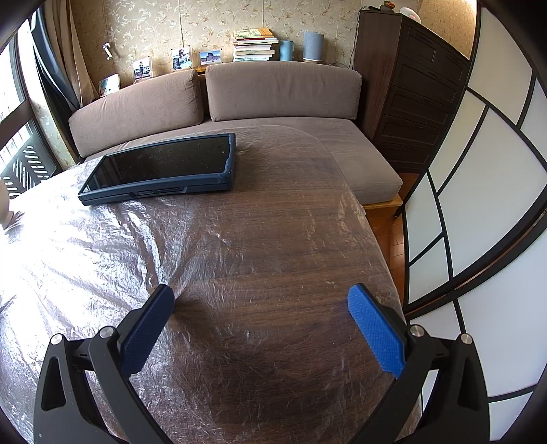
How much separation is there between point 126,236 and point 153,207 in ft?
0.10

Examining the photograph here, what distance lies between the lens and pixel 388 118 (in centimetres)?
105.0

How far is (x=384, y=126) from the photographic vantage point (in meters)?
1.10

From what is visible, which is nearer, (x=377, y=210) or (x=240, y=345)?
(x=240, y=345)

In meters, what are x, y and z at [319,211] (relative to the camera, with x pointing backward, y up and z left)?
(-0.148, 0.014, -0.040)

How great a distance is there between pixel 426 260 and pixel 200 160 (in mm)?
1019

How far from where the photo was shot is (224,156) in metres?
0.16

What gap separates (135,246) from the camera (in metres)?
0.13

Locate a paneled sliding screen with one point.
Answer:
(485, 205)

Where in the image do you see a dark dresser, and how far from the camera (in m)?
[410, 102], 0.932 m

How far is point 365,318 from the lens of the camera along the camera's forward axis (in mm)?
86

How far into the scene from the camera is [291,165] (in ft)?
0.58

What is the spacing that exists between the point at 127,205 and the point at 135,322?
0.12 m

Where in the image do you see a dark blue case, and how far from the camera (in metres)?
(164, 167), 0.157 metres

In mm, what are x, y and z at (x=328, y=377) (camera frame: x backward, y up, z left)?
(-85, -75, -33)

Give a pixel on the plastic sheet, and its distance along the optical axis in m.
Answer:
[103, 256], 0.124 m

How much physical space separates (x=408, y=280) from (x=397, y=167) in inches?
38.35

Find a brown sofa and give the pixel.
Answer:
[239, 102]

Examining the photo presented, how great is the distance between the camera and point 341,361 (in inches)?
3.54

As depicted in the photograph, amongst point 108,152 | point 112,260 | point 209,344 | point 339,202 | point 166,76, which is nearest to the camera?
point 209,344

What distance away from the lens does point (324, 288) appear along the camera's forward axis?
0.376ft

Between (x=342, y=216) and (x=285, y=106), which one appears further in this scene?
(x=285, y=106)
